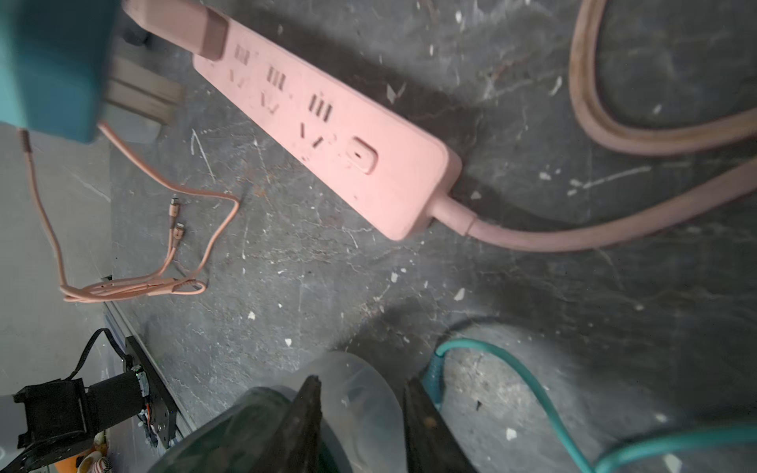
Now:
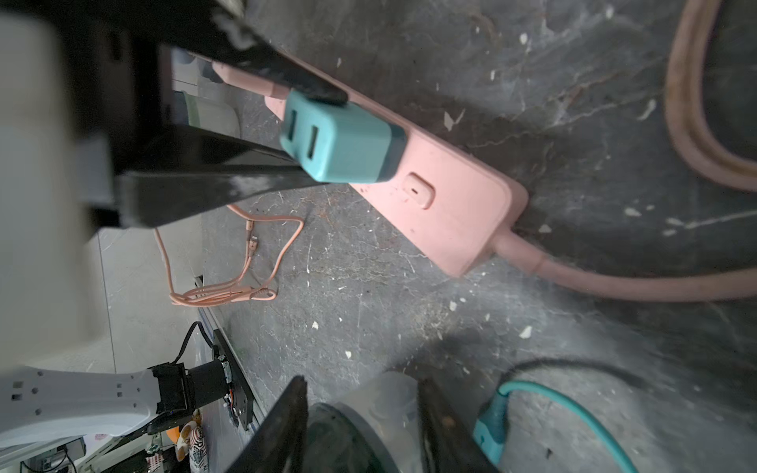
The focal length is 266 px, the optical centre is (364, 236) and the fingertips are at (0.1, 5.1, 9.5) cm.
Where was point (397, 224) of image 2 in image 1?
[340, 191]
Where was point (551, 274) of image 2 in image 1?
[481, 232]
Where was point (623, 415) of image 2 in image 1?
[538, 358]
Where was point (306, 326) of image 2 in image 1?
[241, 318]
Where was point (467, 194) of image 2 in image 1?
[408, 157]
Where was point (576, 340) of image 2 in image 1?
[501, 296]
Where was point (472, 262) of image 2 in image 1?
[412, 225]
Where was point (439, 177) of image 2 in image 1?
[381, 141]
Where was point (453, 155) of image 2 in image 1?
[394, 118]
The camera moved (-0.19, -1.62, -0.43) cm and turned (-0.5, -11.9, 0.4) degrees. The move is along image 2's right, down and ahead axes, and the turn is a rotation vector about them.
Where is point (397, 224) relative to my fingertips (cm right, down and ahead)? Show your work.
Same point in image 1: (340, 191)
Lens distortion: small, but non-square pixels can throw off triangulation
Depth by eye: about 13.9 cm
Right of the camera = (x - centre x) * depth / focal length = (397 - 364) * 13.9 / 266 = 1.7 cm
Down from the camera = (y - centre y) * depth / focal length = (224 - 236) * 13.9 / 266 = -0.6 cm
From the fingertips = (right, down, depth) - fingertips = (1.7, -0.6, 13.9) - (0.1, 5.1, 9.5) = (1.6, -5.7, 4.4) cm
Is that point where the fingertips would close? no
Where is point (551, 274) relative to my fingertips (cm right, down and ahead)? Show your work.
Same point in image 1: (481, 232)
Lens distortion: small
Without the rotation = (481, 232) rotated by (0.5, 11.9, -0.4) degrees = (555, 228)
Shift in y = 228 - 274 = -46 px
Pixels from centre = 228 - 236 = -8 px
Depth = (focal length * move down - pixels from centre * move ahead) / shift = (266 * (-1.62) - (-8) * (-0.43)) / (-46) = (-430.92 - 3.44) / (-46) = -434.36 / (-46) = 9.4 cm
Right of the camera: about 6.7 cm
Down from the camera: about 1.2 cm
From the fingertips = (right, down, depth) - fingertips = (6.7, 1.2, 9.4) - (0.1, 5.1, 9.5) = (6.6, -3.9, -0.1) cm
Is that point where the fingertips would close? no
